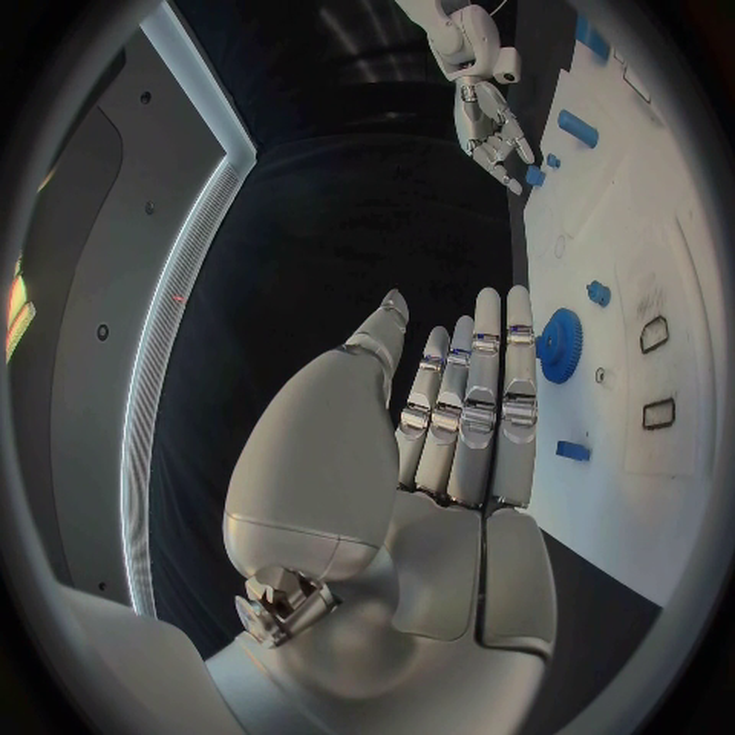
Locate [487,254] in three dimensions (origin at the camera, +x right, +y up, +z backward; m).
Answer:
(0.386, 0.304, -0.603)

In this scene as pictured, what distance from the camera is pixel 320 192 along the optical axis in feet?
2.801

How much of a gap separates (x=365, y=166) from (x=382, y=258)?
465mm

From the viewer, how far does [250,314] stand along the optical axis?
2.681ft

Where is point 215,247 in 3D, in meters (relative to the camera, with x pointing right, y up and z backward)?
(-1.024, 0.630, -1.049)

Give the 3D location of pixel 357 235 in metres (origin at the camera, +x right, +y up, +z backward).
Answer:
(-0.058, 0.410, -0.745)

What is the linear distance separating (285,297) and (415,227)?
0.543 m

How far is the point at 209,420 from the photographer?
2.544 feet

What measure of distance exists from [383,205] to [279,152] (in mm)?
1057

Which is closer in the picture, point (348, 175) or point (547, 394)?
point (547, 394)

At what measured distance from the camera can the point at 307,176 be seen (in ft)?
3.009

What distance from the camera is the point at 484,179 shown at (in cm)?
64.1

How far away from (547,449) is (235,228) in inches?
60.54

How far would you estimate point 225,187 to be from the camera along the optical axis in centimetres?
108.1

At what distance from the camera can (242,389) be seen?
0.754 metres

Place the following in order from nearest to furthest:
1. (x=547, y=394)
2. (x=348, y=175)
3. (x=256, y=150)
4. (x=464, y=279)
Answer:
(x=547, y=394) < (x=464, y=279) < (x=348, y=175) < (x=256, y=150)

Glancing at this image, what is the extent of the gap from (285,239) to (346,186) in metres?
0.343

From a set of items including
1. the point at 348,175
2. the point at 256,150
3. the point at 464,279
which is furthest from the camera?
the point at 256,150

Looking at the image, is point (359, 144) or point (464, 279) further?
point (359, 144)

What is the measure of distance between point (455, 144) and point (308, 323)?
921 millimetres

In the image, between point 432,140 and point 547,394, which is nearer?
point 547,394

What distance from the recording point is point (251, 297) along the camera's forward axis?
837 mm

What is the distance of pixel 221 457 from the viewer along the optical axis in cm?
72.2
